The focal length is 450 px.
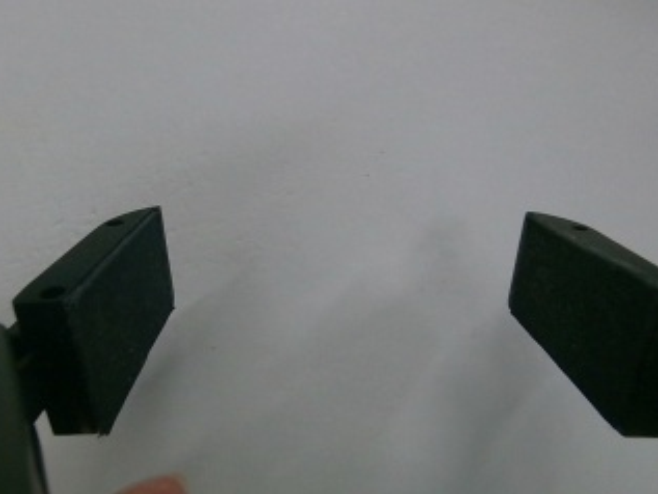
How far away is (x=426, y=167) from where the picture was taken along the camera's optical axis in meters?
0.147

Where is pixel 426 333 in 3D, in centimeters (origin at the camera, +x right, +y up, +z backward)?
(2.6, -2.3, -12.1)

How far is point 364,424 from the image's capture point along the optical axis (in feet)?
0.357

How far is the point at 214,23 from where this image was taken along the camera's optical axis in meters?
0.172

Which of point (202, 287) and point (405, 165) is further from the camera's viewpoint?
point (405, 165)

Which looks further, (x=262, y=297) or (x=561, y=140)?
(x=561, y=140)

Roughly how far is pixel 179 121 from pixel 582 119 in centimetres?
14.2

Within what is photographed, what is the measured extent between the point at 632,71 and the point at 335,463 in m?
0.184

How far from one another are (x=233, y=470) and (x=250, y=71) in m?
0.129

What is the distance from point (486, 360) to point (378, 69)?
0.357 ft

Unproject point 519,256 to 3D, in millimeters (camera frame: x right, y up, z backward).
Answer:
(42, -2, -100)

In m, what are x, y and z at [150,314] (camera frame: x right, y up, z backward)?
(-0.036, -0.014, -0.089)

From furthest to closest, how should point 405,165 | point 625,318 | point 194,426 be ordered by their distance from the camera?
point 405,165 > point 194,426 > point 625,318

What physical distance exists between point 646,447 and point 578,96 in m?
0.122

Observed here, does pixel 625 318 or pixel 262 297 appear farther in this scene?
pixel 262 297

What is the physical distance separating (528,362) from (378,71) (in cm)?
11.1

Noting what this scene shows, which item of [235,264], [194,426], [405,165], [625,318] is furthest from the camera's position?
[405,165]

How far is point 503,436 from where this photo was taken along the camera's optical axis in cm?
11.0

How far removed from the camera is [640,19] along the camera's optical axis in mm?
197

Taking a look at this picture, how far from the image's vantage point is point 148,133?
14.4 cm

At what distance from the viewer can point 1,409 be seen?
0.174 ft

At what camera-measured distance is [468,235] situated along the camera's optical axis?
0.446ft

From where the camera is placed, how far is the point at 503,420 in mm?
112
